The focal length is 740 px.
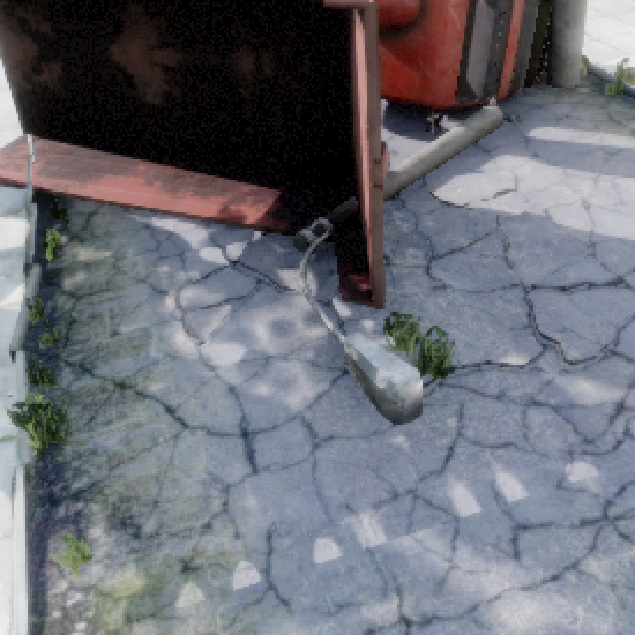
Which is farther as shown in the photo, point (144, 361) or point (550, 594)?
point (144, 361)

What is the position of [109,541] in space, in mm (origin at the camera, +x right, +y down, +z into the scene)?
(-1563, 1622, 5732)

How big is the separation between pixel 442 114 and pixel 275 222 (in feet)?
12.7

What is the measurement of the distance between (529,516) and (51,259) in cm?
592

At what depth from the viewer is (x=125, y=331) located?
756 cm

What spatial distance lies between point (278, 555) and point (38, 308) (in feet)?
12.5

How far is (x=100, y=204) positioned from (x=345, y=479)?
545 centimetres

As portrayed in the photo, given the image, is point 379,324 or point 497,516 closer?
point 497,516

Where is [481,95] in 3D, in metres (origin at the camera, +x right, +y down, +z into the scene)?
(2.39, -3.28, 10.59)

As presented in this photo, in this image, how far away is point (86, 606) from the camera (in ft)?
17.6

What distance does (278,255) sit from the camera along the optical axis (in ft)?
27.2

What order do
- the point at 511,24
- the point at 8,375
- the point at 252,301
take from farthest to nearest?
1. the point at 511,24
2. the point at 252,301
3. the point at 8,375

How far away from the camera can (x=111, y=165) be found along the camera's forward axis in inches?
400

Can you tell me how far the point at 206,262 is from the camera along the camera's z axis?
8.35m

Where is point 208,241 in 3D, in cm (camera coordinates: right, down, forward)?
(-131, -95, 874)

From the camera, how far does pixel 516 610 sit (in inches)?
205

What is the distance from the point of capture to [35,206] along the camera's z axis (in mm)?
9404

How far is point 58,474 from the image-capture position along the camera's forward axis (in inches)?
245

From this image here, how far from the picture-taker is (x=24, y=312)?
7659mm

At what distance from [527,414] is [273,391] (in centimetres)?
218

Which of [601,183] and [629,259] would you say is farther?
[601,183]

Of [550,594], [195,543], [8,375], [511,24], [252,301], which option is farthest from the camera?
[511,24]

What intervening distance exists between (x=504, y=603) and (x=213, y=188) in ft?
20.0
